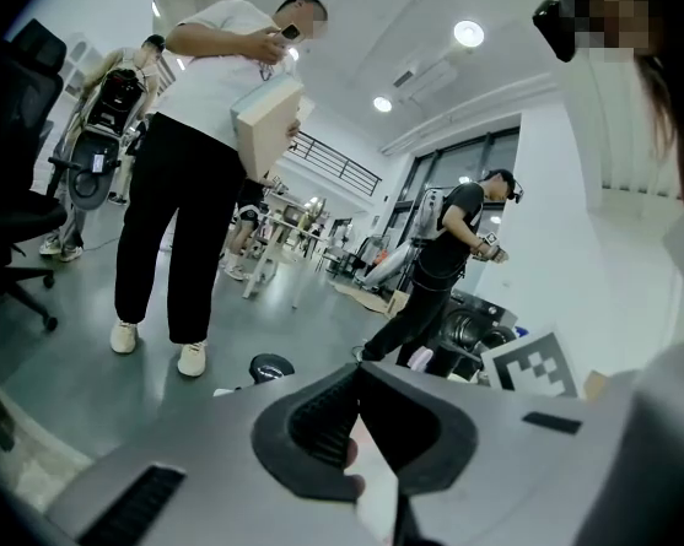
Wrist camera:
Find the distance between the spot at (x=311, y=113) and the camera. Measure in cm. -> 476.8 cm
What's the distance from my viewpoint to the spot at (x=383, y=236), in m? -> 4.841 m
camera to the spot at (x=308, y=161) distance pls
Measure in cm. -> 505.8 cm
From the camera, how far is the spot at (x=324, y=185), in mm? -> 5414 mm
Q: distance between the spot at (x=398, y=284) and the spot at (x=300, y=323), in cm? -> 289.9 cm
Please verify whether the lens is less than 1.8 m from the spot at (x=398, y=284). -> no
